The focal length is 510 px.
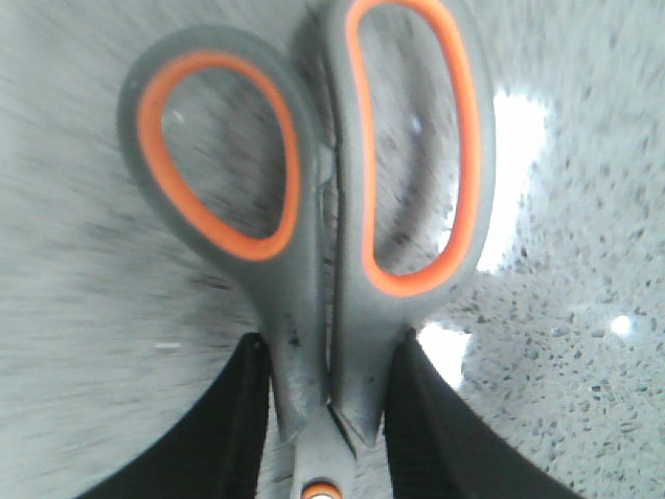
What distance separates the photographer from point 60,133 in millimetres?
153

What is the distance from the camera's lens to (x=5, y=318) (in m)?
0.17

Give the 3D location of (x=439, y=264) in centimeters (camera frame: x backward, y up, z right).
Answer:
(-11.1, -0.3, 2.3)

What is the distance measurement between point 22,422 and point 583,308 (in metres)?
0.18

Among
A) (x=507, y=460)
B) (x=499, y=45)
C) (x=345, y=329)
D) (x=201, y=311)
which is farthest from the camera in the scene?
(x=201, y=311)

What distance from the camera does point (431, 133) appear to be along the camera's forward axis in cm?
14.8

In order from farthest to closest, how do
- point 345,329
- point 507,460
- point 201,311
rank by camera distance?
point 201,311
point 345,329
point 507,460

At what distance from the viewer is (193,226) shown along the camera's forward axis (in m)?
0.11

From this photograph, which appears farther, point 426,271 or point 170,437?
point 426,271

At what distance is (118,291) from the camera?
0.535 ft

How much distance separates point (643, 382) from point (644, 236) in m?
0.04

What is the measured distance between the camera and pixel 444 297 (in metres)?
0.11

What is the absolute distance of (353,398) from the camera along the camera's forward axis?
11.1cm

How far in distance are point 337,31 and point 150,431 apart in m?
0.14

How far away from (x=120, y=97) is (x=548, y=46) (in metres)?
0.11

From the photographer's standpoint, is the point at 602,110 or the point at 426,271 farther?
the point at 602,110

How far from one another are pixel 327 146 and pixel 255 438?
57 mm

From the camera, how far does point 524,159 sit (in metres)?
0.15

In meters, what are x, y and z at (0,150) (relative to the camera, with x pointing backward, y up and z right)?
(-0.155, 0.030, -0.100)

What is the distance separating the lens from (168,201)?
0.345ft

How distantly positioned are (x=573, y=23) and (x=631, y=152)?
0.129 ft

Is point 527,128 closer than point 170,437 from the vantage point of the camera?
No

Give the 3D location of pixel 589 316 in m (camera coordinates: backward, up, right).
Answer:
(-0.156, -0.020, 0.076)
